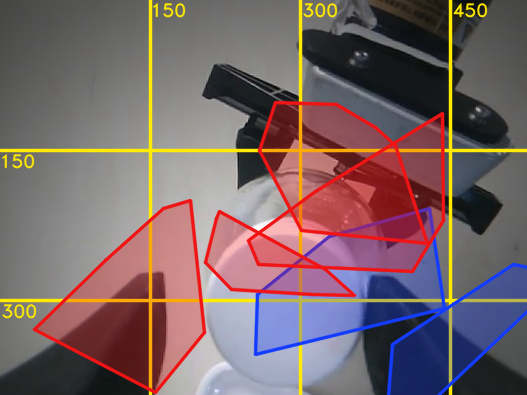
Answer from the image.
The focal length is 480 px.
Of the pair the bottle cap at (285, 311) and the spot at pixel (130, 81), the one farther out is the spot at pixel (130, 81).
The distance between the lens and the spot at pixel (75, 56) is 44.2 cm.
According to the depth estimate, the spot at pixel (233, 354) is 12.0 cm from the camera.
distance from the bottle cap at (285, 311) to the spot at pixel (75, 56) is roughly 40.2 cm
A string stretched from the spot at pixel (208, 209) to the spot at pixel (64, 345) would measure 29.7 cm.
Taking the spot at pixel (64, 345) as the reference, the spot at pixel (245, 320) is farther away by 3.6 cm.
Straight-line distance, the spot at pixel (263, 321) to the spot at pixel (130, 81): 34.7 cm.
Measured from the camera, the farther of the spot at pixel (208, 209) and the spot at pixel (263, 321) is the spot at pixel (208, 209).
